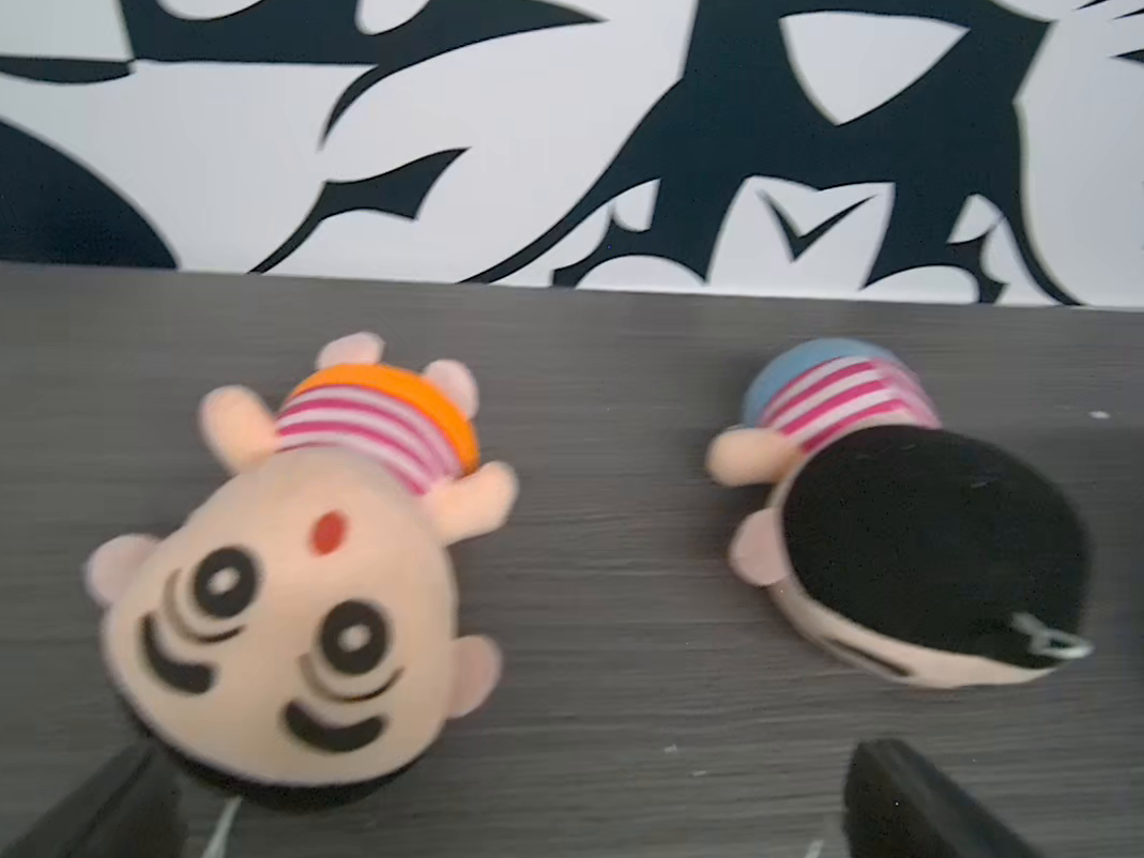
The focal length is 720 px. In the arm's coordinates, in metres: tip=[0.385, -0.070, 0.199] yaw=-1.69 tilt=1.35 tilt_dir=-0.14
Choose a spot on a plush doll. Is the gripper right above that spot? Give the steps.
Plush doll: at (286, 618)
Going straight down, the gripper lands: below the image
Offset right in the image ≈ -0.056 m
Offset up in the image ≈ 0.085 m
Image right, in the arm's axes = (cos(yaw), sin(yaw)) = (cos(-1.69), sin(-1.69)) = (-0.119, -0.993)
Image up, in the arm's axes = (-sin(yaw), cos(yaw)) = (0.993, -0.119)
Move = offset right · image right + offset up · image up = -0.056 · (-0.119, -0.993) + 0.085 · (0.993, -0.119) = (0.091, 0.045) m
Target = tip + move = (0.385, -0.070) + (0.091, 0.045) = (0.476, -0.025) m
Distance to move = √(0.091² + 0.045²) = 0.102 m
Lined up (within 0.02 m)? 0.102 ≥ 0.02, so no
